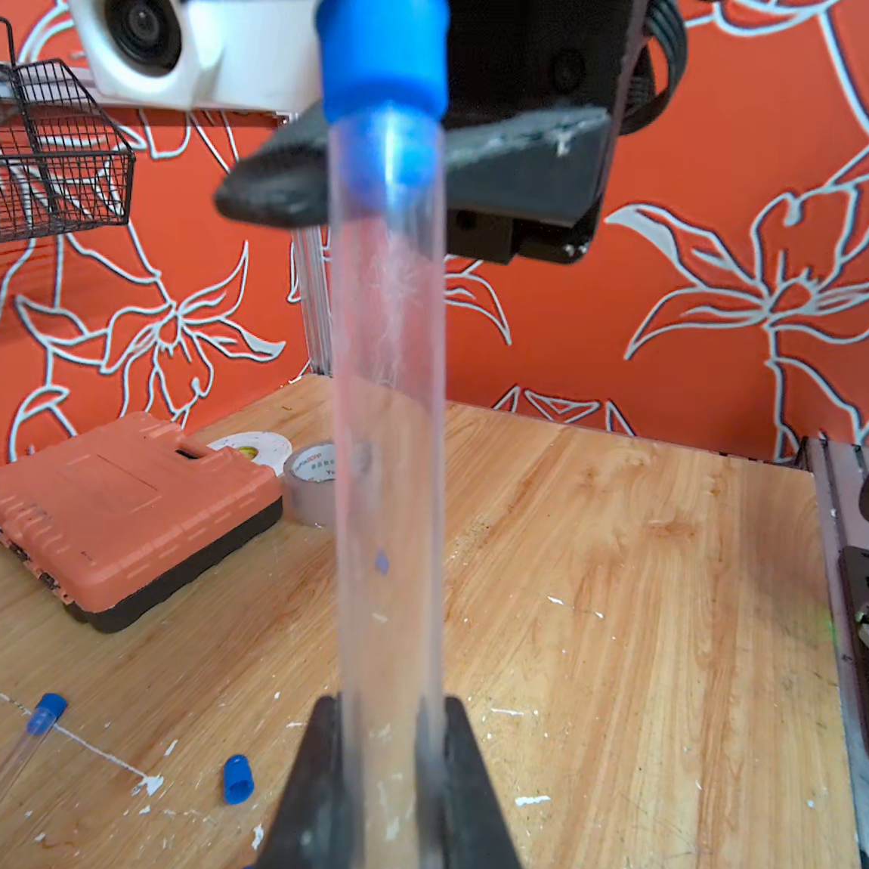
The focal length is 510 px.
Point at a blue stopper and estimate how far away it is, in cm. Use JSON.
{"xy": [380, 39], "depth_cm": 6.4}
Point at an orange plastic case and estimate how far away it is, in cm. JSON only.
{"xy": [128, 505], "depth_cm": 45.9}
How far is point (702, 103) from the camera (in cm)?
54.0
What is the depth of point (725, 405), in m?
0.641
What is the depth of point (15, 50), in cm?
46.3
